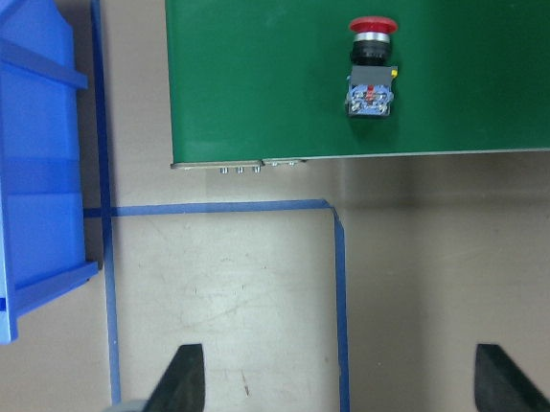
How far is the red-capped button at 381,24 displaced sideways from the gripper fingers, in mm? 47 mm to the right or so.
How far does the hand have to reach forward to get level with the red-capped button at 381,24, in mm? About 235 mm along the axis.
